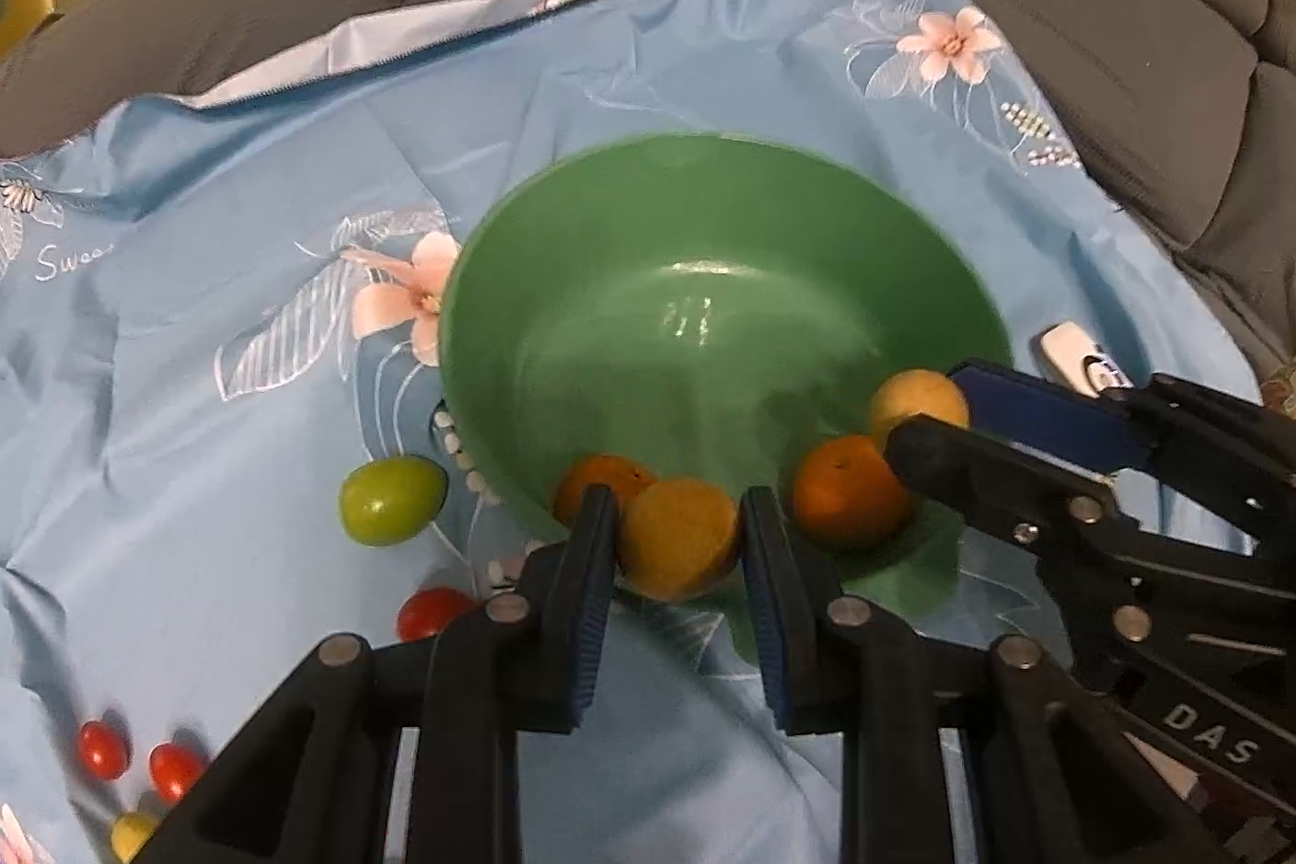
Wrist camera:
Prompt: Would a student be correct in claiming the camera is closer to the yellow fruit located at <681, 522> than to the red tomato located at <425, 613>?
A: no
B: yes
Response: B: yes

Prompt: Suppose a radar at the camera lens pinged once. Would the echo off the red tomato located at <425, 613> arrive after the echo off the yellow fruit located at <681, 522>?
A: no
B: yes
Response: B: yes

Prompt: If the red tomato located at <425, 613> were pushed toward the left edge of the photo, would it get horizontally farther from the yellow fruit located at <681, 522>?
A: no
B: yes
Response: B: yes

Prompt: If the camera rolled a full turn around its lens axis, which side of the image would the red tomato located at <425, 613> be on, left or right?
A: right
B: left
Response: B: left

